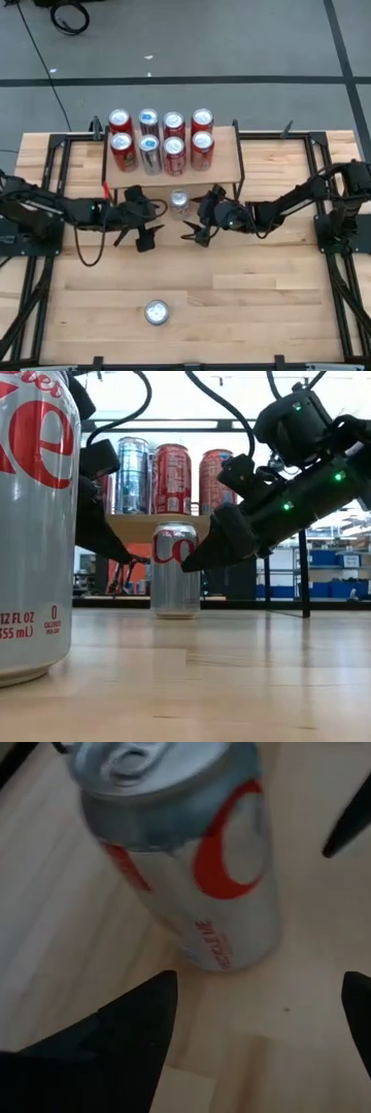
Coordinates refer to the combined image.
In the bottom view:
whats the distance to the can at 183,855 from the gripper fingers 50 mm
